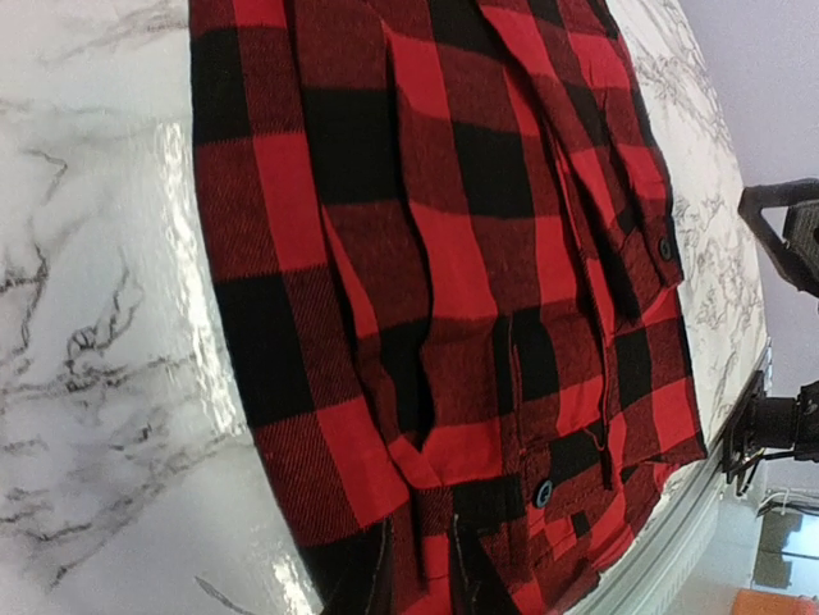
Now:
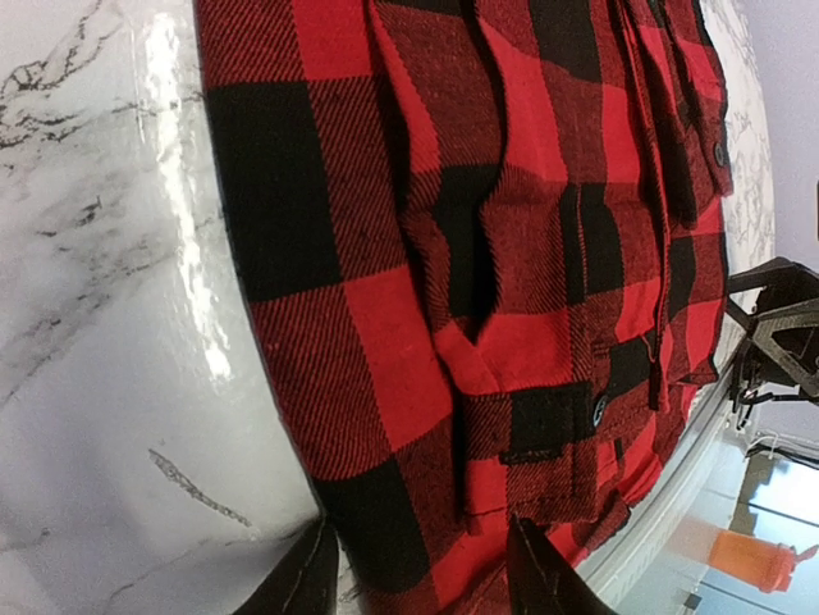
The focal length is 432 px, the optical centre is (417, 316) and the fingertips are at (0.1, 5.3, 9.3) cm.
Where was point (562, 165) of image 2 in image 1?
[492, 302]
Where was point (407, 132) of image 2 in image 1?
[351, 310]
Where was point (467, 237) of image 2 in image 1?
[411, 372]
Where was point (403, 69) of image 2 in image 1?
[347, 261]
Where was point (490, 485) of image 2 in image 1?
[441, 555]
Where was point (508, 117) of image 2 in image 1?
[434, 280]
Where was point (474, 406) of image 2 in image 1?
[422, 497]
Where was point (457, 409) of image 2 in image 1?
[412, 498]
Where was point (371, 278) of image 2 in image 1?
[336, 407]
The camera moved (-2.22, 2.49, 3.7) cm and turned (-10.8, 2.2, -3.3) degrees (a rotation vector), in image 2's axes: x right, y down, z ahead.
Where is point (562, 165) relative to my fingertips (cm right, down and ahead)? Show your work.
Match in image 1: (492, 302)
Lens distortion: too large to triangulate
Estimated depth: about 11.2 cm
Right of the camera: about 4.1 cm
Down from the camera: about -4.2 cm
Offset = (right, down, depth) - fingertips = (4.1, -4.2, 11.2) - (0.1, 5.3, 9.3) = (4.0, -9.5, 1.9) cm
Between the fingers? no
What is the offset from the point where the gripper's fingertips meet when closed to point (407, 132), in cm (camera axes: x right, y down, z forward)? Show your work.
Match in image 1: (351, 310)
Lens distortion: too large to triangulate
Estimated depth: about 8.4 cm
Right of the camera: about -0.2 cm
Down from the camera: about -3.8 cm
Offset = (right, down, depth) - fingertips = (-0.2, -3.8, 8.4) - (0.1, 5.3, 9.3) = (-0.3, -9.1, -0.9) cm
Between the fingers? no
